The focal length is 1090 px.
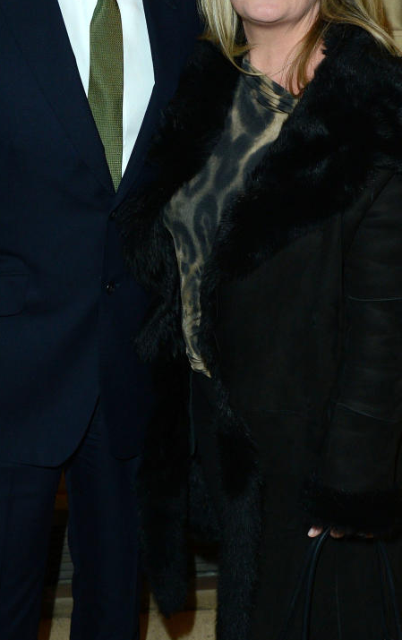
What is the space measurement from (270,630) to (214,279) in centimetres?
71

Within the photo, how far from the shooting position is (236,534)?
83.4 inches

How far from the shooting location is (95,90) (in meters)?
2.04

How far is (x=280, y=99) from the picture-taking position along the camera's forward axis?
199 centimetres

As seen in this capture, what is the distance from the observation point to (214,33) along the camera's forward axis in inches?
82.1

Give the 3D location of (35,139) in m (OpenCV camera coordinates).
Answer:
(-0.30, -0.33, 1.98)

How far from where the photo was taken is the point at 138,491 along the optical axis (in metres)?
2.25

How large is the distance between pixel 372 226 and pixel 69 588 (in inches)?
74.8

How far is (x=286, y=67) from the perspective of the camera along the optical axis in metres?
2.02

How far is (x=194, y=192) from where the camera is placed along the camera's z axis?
6.60 feet

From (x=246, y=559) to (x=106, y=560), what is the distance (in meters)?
0.37

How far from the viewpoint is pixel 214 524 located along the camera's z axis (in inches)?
91.2

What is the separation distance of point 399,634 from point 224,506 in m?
0.40

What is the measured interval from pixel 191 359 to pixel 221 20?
66 centimetres

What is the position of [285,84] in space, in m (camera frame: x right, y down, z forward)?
(0.15, -0.43, 2.01)

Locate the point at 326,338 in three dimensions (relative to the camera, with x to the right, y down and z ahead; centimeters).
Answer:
(22, 3, 196)

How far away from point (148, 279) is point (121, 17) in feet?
1.69

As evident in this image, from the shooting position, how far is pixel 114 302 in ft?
6.89
